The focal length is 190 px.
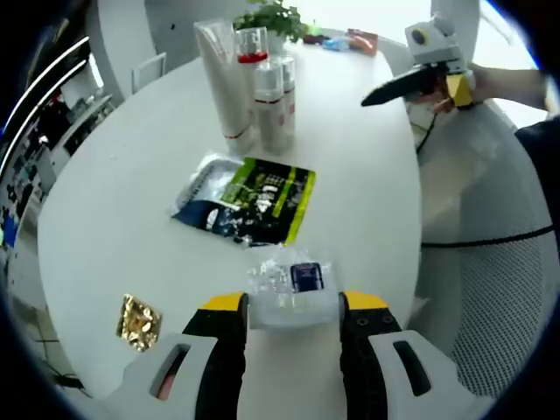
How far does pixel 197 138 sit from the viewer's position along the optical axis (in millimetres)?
285

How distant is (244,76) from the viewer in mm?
182

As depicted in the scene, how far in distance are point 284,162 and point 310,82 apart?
0.33m

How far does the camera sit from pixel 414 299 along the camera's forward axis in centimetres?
14.9

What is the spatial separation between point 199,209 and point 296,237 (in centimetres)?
11.7

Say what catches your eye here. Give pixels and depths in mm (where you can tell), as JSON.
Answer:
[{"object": "potted plant", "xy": [275, 17]}, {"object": "grey mesh chair", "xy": [490, 297]}, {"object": "dark blue label", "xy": [296, 287], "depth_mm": 124}, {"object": "red-capped bottle", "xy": [252, 54], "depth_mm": 171}, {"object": "tall white tube", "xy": [220, 82], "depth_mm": 158}, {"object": "round white table", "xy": [114, 192]}]

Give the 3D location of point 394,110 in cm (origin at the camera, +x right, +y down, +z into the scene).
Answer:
(26.3, -23.5, 34.1)

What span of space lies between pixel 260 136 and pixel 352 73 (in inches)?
20.59

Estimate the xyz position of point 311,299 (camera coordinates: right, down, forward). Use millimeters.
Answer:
(19, 62, 117)

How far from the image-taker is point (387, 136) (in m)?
0.28

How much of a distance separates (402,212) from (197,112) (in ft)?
1.42

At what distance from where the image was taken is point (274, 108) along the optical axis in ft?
0.62

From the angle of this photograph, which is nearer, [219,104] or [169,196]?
[219,104]

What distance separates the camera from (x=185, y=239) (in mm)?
189

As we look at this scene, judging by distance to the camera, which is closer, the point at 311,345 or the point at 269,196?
the point at 311,345

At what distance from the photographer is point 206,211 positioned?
0.20 metres

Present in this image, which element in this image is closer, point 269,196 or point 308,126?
point 269,196

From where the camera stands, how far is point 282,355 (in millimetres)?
128
